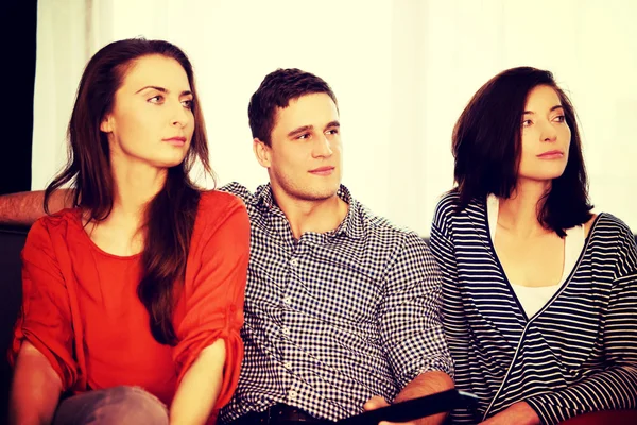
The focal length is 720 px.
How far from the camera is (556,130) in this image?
1.75 meters

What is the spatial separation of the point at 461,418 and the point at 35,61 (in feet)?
7.24

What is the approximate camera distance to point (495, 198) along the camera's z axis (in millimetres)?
1854

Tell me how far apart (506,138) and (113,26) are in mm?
1875

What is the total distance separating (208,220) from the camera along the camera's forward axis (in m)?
1.64

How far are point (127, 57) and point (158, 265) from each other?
1.58 ft

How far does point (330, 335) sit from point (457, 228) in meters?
0.43

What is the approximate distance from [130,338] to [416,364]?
64cm

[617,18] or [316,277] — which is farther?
[617,18]

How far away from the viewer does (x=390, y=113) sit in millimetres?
2844

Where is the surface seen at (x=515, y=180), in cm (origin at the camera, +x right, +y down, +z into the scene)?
(49, -8, 180)

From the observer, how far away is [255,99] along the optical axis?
1.97 meters

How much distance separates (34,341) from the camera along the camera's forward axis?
1525 mm

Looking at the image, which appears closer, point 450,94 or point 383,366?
point 383,366

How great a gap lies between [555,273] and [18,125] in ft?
7.17

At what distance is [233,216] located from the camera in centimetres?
163

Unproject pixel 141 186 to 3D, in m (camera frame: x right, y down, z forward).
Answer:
(-0.41, -0.06, 1.67)

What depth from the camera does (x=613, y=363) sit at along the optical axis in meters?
1.62

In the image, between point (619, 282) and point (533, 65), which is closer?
point (619, 282)

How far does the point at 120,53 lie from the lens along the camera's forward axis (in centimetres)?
164

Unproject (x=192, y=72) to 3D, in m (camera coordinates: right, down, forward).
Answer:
(-0.31, -0.34, 1.74)
